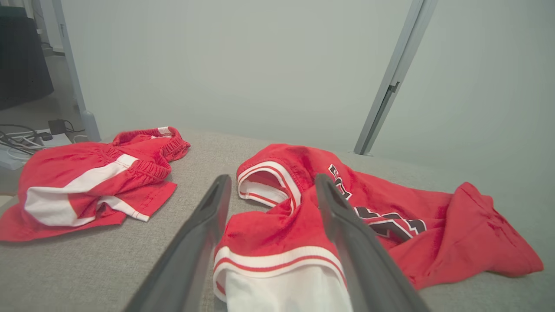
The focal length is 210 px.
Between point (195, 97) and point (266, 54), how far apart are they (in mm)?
261

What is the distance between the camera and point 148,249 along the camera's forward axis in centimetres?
20.0

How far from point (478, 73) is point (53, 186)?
1.013 metres

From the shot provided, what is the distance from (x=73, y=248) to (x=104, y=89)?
2.249 feet

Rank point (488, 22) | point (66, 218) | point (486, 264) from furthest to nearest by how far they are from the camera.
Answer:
1. point (488, 22)
2. point (486, 264)
3. point (66, 218)

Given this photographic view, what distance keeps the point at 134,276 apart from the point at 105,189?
9.2 centimetres

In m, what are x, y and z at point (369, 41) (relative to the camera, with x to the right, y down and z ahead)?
(0.264, -0.357, 0.600)

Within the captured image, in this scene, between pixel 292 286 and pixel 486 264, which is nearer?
pixel 292 286

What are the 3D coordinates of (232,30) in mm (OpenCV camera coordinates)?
(-125, -376, 584)

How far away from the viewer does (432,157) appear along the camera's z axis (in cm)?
80.3

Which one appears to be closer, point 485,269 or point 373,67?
point 485,269

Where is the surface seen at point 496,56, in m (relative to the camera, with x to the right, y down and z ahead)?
(0.672, -0.339, 0.612)

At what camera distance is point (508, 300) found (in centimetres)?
21.1

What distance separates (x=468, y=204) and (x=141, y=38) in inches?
32.65

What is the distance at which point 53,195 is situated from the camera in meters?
0.191

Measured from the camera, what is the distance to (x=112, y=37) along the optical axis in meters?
0.587

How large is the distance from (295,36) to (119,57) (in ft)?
1.721

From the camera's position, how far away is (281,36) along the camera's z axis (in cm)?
59.3

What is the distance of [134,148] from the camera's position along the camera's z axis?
0.286 meters

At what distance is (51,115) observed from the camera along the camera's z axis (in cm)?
120.4

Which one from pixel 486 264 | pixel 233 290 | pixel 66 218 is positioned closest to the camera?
pixel 233 290

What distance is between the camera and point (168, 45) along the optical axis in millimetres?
602

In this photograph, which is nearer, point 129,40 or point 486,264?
point 486,264
